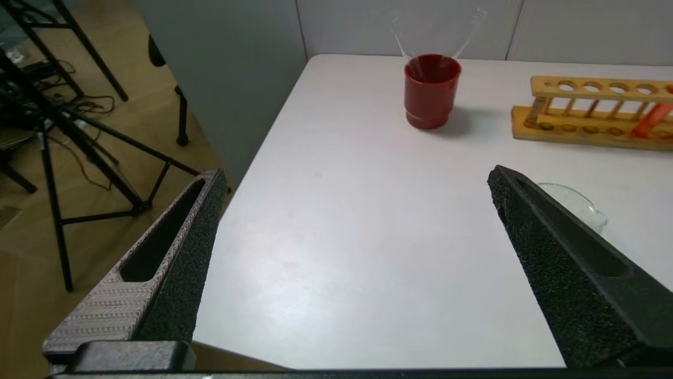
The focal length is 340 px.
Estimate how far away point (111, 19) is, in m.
3.31
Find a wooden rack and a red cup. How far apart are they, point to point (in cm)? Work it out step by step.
Wooden rack: pixel (587, 127), depth: about 48.7 cm
Red cup: pixel (433, 69), depth: about 53.6 cm
Difference in the image plane: about 23.2 cm
Depth difference = 53.6 - 48.7 = 4.9 cm
Straight-line distance = sqrt(difference in the image plane^2 + depth difference^2) = sqrt(23.2^2 + 4.9^2) = 23.7 cm
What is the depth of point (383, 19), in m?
0.65
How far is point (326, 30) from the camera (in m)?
0.70
